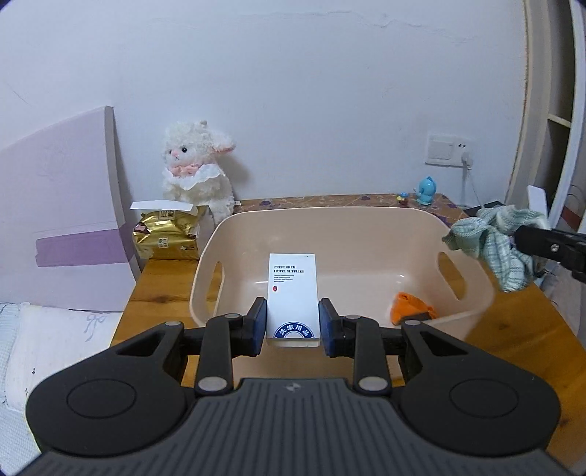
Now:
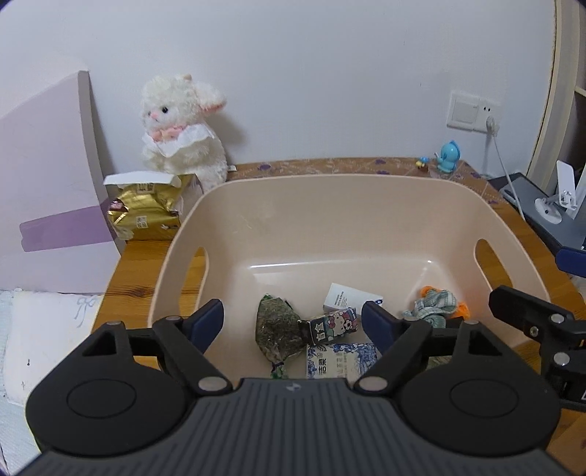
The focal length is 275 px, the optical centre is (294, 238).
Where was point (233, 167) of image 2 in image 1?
[238, 203]
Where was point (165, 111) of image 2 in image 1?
[184, 150]
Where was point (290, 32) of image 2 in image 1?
[289, 86]
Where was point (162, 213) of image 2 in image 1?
[181, 236]
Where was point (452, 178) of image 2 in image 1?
[429, 209]
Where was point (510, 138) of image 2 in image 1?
[486, 170]
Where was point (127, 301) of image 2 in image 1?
[150, 306]
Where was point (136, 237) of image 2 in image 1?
[155, 256]
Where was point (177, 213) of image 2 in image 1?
[194, 236]
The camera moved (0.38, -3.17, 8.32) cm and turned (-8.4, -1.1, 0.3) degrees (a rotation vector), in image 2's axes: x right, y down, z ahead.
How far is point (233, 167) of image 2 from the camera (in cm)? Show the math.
In image 1: (238, 203)
Lens distortion: small
Corrected for the turn = (238, 203) rotated by (8.4, 1.1, -0.3) degrees = (242, 161)
Shift in x = 242 − 233 = 9 px, too small to triangulate
Estimated depth ≈ 55.1 cm
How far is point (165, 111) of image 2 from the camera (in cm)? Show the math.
In image 1: (184, 150)
Lens distortion: too large to triangulate
Estimated depth ≈ 37.4 cm
